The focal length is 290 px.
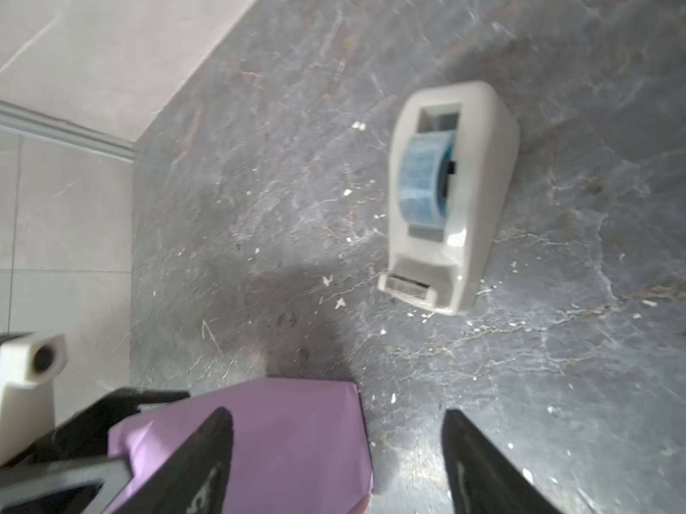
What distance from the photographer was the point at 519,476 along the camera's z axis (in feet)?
0.21

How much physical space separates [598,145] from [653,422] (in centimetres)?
12.4

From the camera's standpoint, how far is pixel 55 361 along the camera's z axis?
0.741 feet

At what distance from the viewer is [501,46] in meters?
0.18

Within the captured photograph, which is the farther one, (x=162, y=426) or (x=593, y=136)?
(x=162, y=426)

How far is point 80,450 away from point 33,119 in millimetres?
684

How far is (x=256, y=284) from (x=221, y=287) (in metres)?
0.08

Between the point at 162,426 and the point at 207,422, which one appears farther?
the point at 162,426

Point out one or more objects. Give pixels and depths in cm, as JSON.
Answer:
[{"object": "tape dispenser", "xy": [479, 178], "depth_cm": 14.1}]

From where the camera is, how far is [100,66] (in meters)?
0.48

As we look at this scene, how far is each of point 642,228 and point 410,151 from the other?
113mm

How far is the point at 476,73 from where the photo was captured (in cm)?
18.6

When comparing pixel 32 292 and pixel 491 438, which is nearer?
pixel 491 438

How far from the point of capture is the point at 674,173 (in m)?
0.13

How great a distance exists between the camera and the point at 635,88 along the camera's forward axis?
0.14 metres

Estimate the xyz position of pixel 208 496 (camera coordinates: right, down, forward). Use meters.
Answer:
(-0.037, 0.061, 0.077)

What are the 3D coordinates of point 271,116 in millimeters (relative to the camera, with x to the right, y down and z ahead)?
(-81, -149, 325)

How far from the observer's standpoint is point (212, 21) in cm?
41.1
